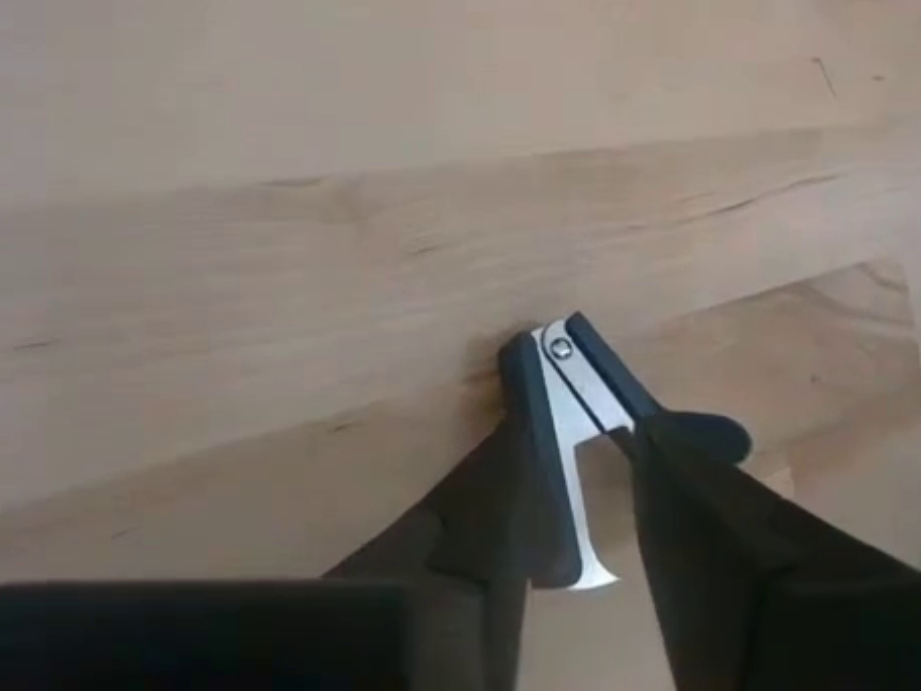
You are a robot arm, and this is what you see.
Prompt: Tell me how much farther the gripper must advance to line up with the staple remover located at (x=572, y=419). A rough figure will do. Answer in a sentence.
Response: The forward offset of the staple remover located at (x=572, y=419) from the gripper's fingertips along the gripper's axis is 3 cm.

